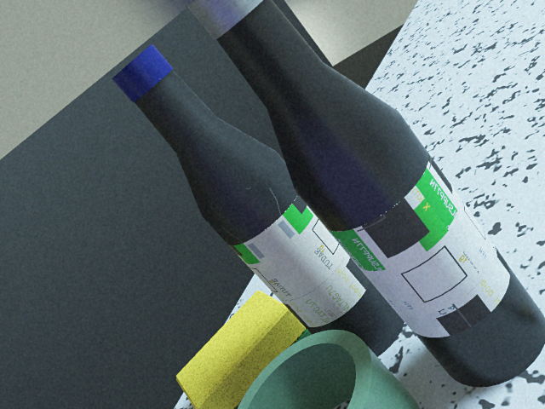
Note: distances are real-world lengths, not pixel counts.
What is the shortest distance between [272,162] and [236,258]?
61.1 cm

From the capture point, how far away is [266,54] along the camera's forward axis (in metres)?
0.228

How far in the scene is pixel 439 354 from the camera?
11.22 inches

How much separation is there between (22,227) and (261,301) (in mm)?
398

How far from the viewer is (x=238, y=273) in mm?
914

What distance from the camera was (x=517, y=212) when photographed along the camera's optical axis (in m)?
0.373

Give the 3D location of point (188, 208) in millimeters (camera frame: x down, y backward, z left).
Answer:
(6, -882, 133)

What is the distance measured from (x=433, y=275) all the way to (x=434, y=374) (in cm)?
8.9

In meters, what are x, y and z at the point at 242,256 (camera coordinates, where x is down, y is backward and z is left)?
(0.032, -0.339, 0.018)

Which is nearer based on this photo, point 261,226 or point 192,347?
point 261,226

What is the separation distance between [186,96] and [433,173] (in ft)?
0.464

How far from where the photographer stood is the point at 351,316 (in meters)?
0.344

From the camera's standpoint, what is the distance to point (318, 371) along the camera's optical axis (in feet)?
1.099

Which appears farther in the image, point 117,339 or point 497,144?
point 117,339

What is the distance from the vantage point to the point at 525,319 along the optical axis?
274mm

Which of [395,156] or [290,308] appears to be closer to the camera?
[395,156]

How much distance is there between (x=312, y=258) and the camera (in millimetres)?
329

